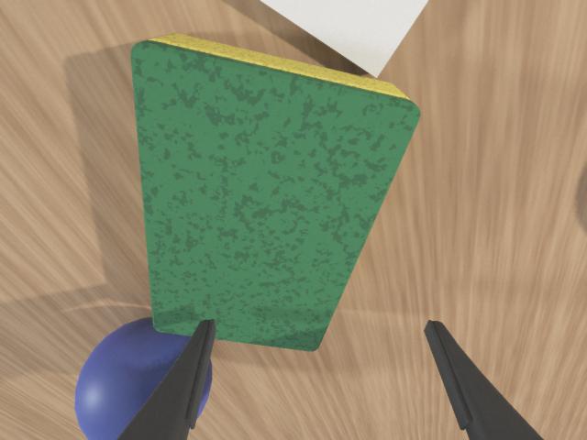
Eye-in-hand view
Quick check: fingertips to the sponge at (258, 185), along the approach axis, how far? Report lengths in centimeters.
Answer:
0.9 cm
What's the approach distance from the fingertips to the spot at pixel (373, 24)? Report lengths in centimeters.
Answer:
2.9 cm
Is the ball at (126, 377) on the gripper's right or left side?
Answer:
left
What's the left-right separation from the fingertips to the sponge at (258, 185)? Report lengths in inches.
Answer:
left: 0.8 in
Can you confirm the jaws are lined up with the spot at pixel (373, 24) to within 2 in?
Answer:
no
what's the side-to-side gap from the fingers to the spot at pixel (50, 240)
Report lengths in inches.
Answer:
left: 4.5 in
